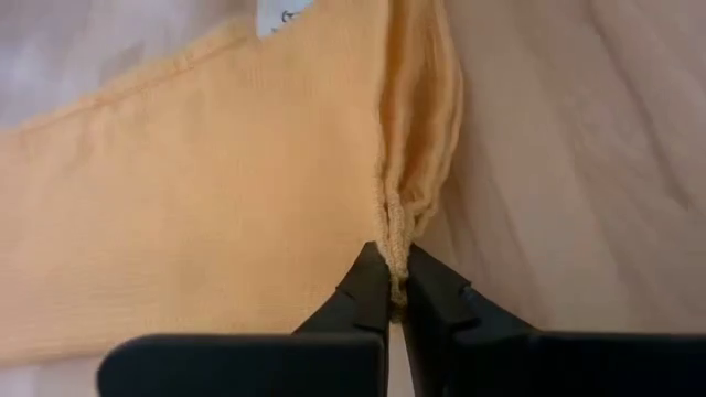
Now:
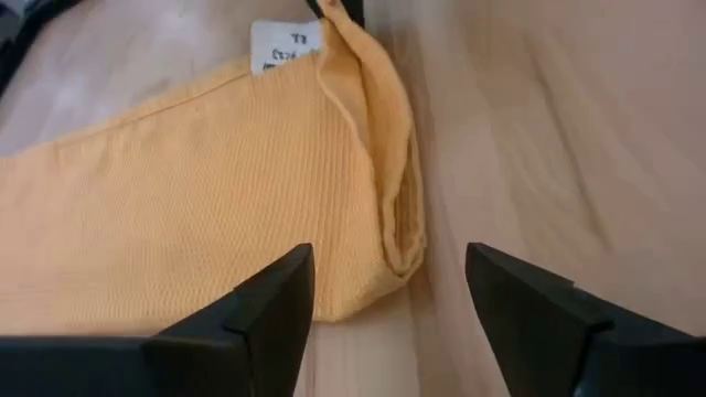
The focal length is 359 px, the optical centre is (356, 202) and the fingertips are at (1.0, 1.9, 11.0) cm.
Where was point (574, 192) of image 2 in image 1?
[649, 153]
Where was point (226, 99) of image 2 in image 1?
[225, 71]
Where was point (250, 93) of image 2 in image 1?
[255, 62]
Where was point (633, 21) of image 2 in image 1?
out of view
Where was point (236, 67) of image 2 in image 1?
[230, 30]
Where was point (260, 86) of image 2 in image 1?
[266, 53]
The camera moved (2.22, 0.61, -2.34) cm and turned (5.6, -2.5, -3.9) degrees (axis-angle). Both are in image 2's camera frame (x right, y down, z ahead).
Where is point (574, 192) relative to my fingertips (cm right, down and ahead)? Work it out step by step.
Match in image 1: (649, 153)
Lens distortion: small
With the camera's turn undone = (649, 153) rotated by (-5.6, 2.5, 3.9) degrees = (676, 208)
Parallax in x = 676 - 574 = 102 px
Pixels from centre = 676 - 356 = 320 px
Depth = (focal length * move right - pixels from centre * move ahead) / parallax = (359 * 2.22 - 320 * (-2.34)) / 102 = (796.98 - (-748.8)) / 102 = 1545.78 / 102 = 15.2 cm
Right of the camera: about 9.4 cm
Down from the camera: about -0.4 cm
Offset = (right, down, depth) - fingertips = (9.4, -0.4, 15.2) - (1.0, 1.9, 11.0) = (8.4, -2.3, 4.2) cm
Would the fingertips close on that exact spot? no
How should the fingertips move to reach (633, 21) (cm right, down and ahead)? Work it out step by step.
Match in image 1: out of view, so can't triangulate
Estimated depth: about 17.5 cm
Right of the camera: about 13.8 cm
Down from the camera: about -8.9 cm
Offset = (right, down, depth) - fingertips = (13.8, -8.9, 17.5) - (1.0, 1.9, 11.0) = (12.8, -10.8, 6.5) cm
Would the fingertips close on that exact spot? no
